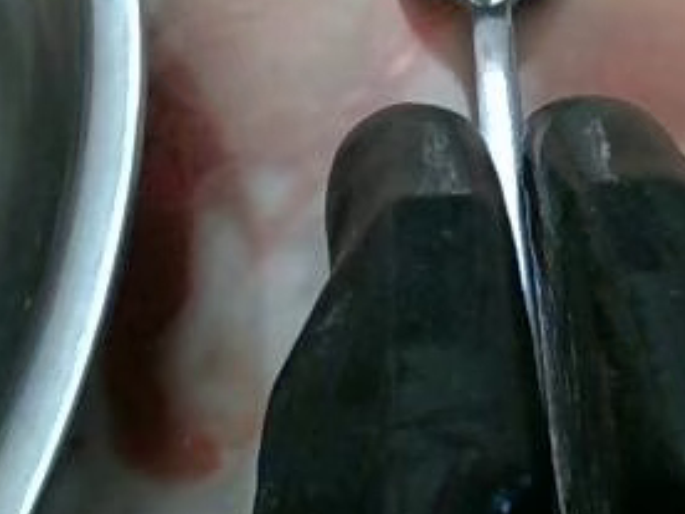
In the real scene, the spot at <338, 8> and the spot at <634, 43> are separated by 3.6 cm, point to point.
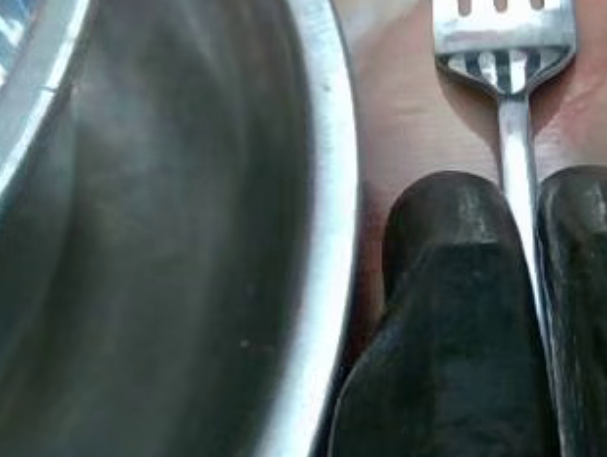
In the real scene, the fork seen at <506, 32> and the spot at <143, 126> are separated by 5.9 cm, point to point.
